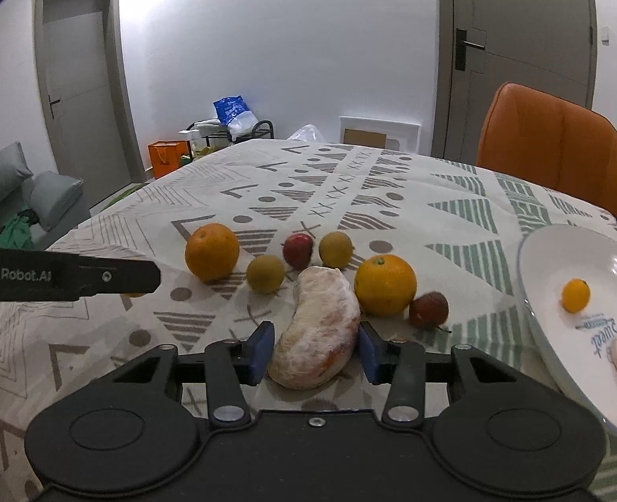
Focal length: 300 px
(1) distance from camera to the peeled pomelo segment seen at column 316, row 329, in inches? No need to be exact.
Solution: That's 5 inches.
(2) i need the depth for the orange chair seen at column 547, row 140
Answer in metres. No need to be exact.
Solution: Looks like 0.48 metres.
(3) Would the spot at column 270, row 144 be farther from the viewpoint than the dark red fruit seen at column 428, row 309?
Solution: Yep
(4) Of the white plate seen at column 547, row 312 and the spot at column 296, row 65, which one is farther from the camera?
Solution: The farther one is the spot at column 296, row 65.
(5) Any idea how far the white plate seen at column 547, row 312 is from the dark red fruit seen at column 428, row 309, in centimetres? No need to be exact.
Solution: About 10 centimetres, straight-line.
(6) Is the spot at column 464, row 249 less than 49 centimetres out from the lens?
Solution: Yep
